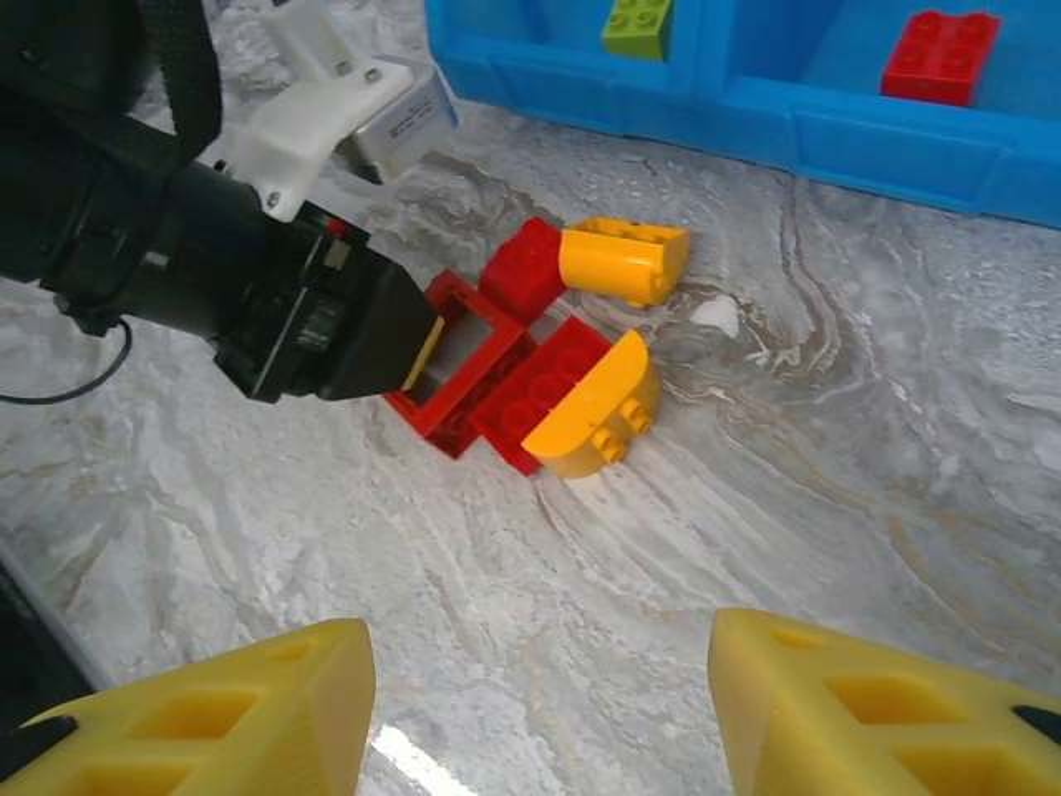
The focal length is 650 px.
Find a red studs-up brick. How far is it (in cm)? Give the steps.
Location: (940, 53)
Endpoints: (900, 40), (980, 71)
Size in the image = √((980 - 900)² + (71 - 40)²) = 86 px
Actual size ≈ 3.3 cm
Distance = focal length · actual size / size in the image = 650 · 3.3 / 86 = 24.9 cm
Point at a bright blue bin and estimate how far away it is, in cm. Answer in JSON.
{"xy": [768, 82], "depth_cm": 24.9}
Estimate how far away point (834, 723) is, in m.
0.060
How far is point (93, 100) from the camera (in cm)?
15.7
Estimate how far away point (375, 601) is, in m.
0.284
